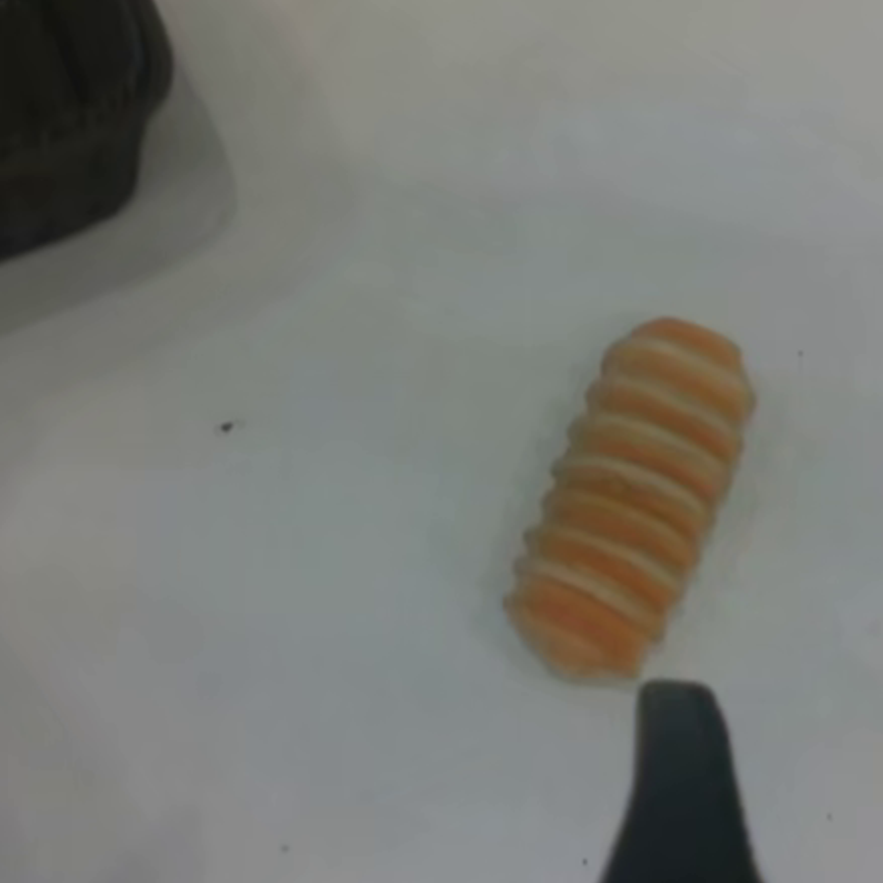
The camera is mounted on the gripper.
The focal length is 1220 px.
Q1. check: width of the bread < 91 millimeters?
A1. Yes

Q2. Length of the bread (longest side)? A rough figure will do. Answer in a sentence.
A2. It's about 147 millimeters long.

